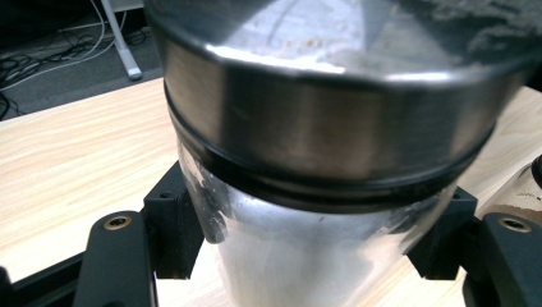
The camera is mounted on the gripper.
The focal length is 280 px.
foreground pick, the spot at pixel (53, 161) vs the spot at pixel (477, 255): the spot at pixel (477, 255)
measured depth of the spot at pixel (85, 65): 5.5 feet
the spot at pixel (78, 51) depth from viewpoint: 5.8 feet
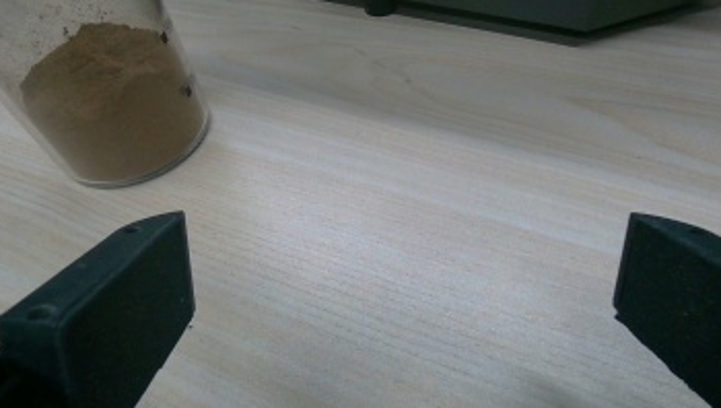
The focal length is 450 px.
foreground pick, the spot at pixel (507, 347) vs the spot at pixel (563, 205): the spot at pixel (507, 347)
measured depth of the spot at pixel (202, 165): 0.7 feet
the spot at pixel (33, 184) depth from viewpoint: 0.7 feet
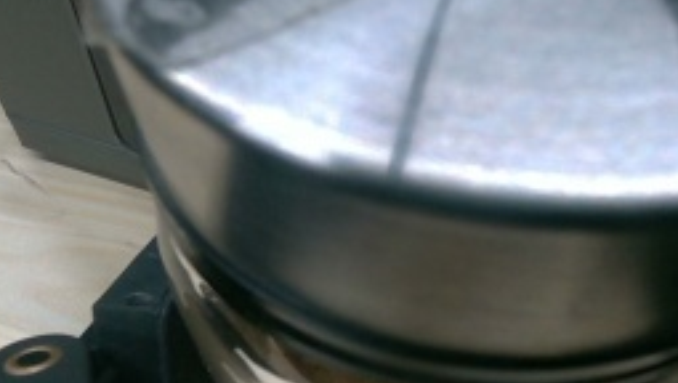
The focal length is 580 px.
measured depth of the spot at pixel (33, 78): 0.7 feet
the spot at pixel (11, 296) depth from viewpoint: 0.7 feet
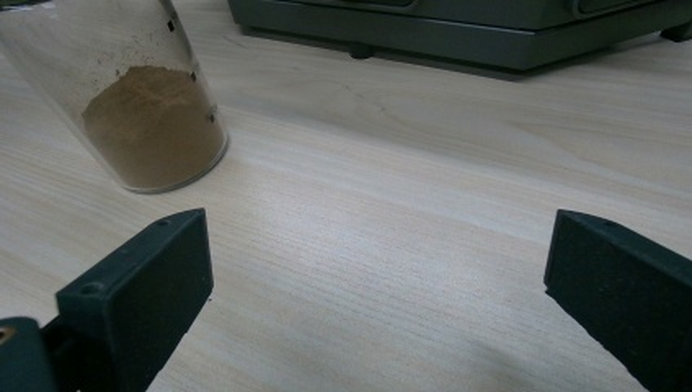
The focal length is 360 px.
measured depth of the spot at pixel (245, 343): 0.5 feet
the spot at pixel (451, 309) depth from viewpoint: 0.5 feet
